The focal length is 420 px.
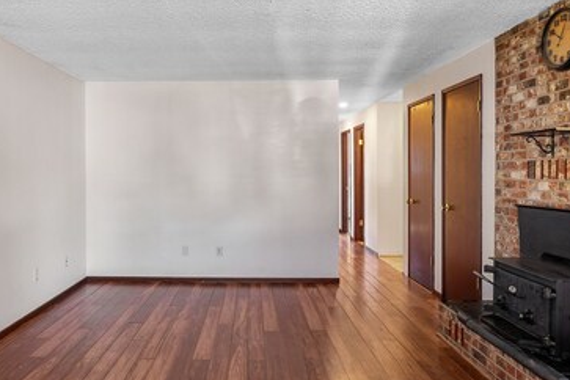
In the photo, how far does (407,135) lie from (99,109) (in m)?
3.84

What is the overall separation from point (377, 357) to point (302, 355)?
535 millimetres

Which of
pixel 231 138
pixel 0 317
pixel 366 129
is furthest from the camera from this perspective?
pixel 366 129

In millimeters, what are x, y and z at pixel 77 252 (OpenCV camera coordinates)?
(-2449, 721, 4726)

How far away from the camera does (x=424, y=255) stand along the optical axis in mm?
5024

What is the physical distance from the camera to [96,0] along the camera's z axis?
249 cm

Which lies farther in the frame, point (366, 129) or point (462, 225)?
point (366, 129)

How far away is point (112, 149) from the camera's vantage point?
4.93 metres

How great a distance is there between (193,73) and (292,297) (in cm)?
266

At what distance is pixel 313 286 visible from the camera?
5023 mm

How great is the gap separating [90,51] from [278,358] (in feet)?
9.94

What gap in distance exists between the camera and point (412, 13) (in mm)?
2938

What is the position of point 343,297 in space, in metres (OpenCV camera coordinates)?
(0.58, 1.12, 4.59)

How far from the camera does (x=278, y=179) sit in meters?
5.13

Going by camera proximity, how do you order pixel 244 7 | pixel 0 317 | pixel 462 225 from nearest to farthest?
pixel 244 7
pixel 0 317
pixel 462 225

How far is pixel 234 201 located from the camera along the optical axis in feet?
16.7

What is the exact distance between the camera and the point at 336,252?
5.18 m

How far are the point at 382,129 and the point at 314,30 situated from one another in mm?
3675

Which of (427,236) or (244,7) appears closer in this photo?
(244,7)

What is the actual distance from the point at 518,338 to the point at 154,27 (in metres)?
3.21

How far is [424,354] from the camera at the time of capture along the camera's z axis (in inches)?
127

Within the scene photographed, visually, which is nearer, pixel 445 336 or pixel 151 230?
pixel 445 336

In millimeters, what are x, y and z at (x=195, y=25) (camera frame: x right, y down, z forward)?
(-682, -1237, 3021)
